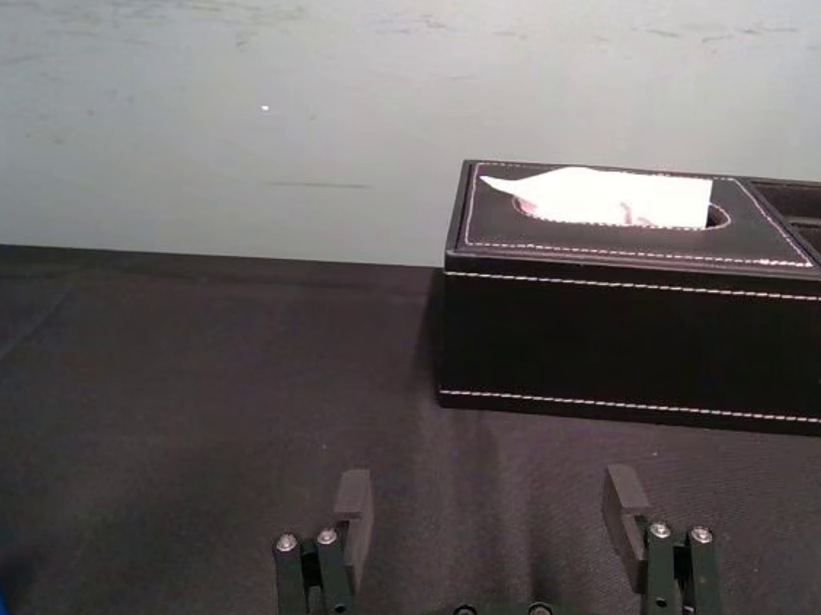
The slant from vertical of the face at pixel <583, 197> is 71 degrees.
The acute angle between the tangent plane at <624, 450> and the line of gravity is 90 degrees.
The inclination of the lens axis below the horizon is 35 degrees.
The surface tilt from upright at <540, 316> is 1 degree.
